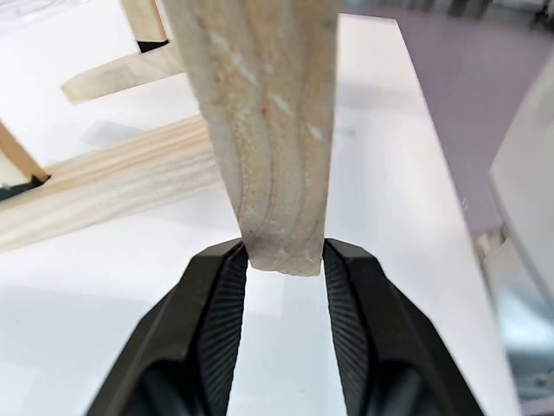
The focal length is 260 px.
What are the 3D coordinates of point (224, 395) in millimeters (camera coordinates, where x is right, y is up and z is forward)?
(-15, -44, 69)

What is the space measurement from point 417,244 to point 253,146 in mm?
175

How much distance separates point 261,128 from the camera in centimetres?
6.6

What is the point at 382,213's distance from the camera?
0.710 feet

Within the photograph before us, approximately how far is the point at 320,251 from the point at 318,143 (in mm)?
40

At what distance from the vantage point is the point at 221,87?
0.06m

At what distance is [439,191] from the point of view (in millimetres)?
239

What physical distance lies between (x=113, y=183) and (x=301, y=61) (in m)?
0.15

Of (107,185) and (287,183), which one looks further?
(107,185)

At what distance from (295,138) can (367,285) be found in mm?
41

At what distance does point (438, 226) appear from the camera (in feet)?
0.70

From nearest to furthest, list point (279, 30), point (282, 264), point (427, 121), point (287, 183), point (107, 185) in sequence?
1. point (279, 30)
2. point (287, 183)
3. point (282, 264)
4. point (107, 185)
5. point (427, 121)

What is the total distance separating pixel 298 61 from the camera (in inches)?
2.17

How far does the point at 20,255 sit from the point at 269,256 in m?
0.18

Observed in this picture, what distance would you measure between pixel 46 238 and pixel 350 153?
256 millimetres

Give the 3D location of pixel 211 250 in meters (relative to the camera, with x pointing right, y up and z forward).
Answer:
(-0.023, -0.007, 0.084)

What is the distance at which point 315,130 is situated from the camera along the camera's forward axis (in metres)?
0.07

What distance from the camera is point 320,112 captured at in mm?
62

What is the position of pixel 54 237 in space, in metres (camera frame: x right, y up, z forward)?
(-0.151, -0.006, 0.174)

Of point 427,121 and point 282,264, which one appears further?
point 427,121

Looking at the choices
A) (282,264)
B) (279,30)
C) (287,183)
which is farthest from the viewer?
(282,264)

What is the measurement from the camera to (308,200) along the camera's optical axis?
0.255ft

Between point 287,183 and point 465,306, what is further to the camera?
point 465,306
